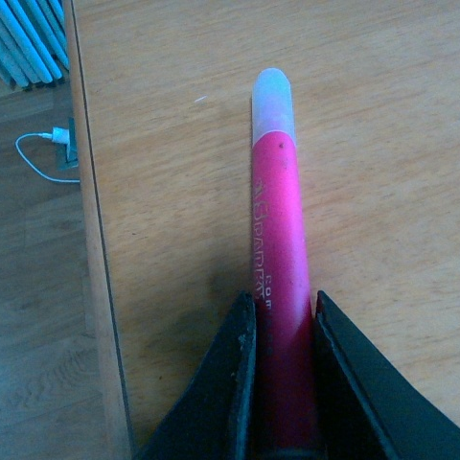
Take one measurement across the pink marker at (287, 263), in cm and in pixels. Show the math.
True size ≈ 1.4 cm
Edge pixels: (253, 266), (307, 262)
Size in the image = √((307 − 253)² + (266 − 262)²) = 54 px
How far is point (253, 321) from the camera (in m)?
0.088
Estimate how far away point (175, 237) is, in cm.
12.5
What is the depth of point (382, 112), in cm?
14.5
